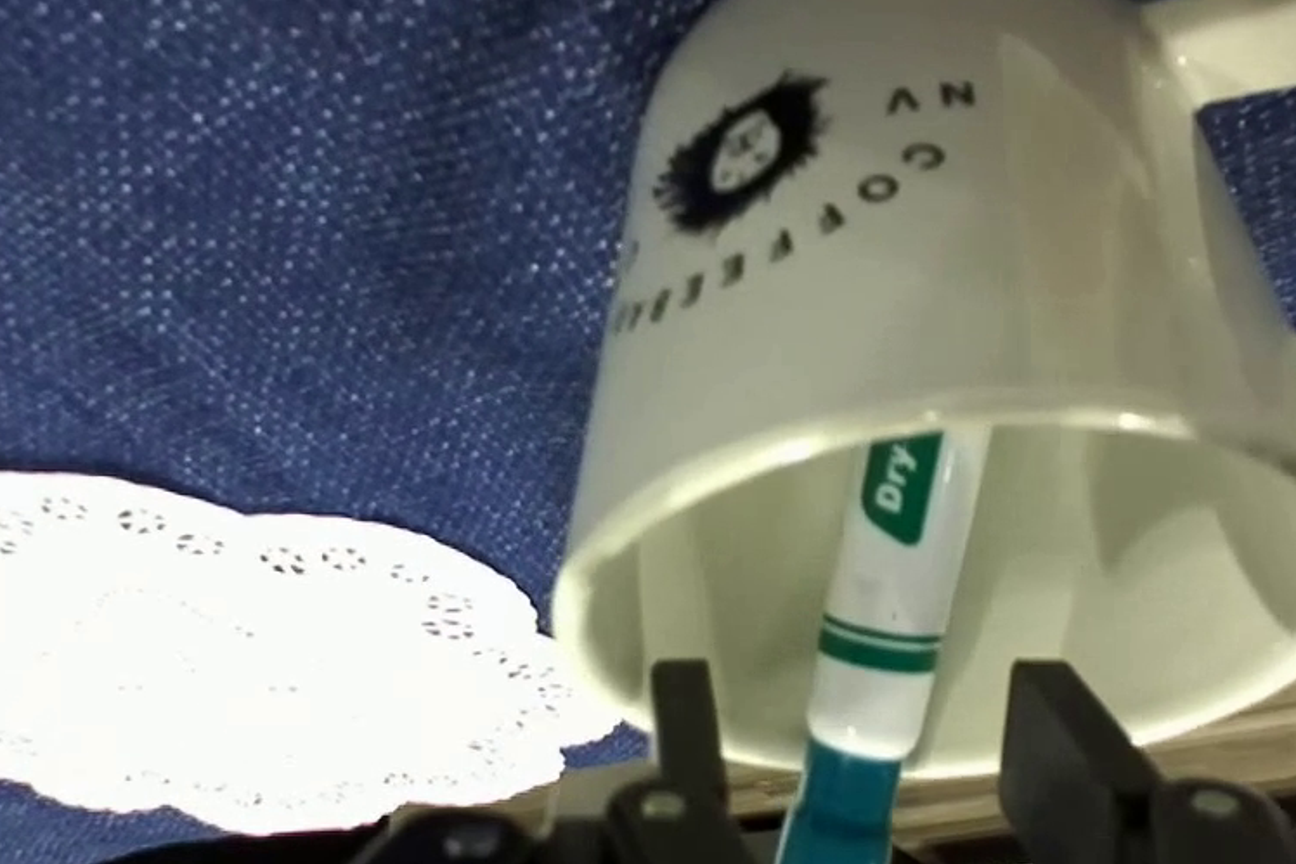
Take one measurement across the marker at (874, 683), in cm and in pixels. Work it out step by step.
Real size: about 1.7 cm
Edges: (815, 669), (931, 697)
Size in pixels = sqrt((931 - 815)^2 + (697 - 669)^2) = 119 px
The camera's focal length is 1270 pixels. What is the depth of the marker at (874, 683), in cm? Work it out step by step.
Depth = focal length * real size / size in pixels = 1270 * 1.7 / 119 = 18.1 cm
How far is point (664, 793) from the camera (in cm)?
12.7
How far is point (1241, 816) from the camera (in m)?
0.12
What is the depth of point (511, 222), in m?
0.21
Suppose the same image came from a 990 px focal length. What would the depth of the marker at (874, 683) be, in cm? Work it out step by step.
Depth = focal length * real size / size in pixels = 990 * 1.7 / 119 = 14.1 cm
